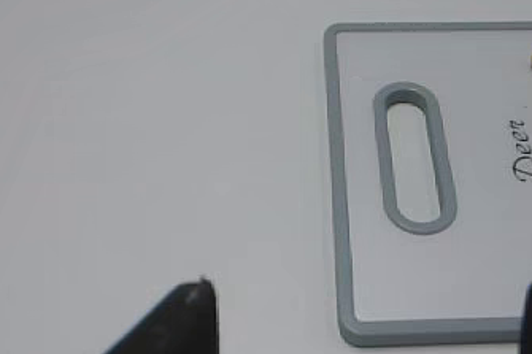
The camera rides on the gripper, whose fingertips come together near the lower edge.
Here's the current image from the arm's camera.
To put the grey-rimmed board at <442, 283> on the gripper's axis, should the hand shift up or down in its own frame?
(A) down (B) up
(A) down
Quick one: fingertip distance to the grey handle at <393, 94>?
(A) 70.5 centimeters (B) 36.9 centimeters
(B) 36.9 centimeters
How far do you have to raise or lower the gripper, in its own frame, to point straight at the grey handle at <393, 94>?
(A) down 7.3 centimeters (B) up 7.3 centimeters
(A) down 7.3 centimeters
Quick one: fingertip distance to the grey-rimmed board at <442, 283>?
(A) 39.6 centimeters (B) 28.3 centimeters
(B) 28.3 centimeters
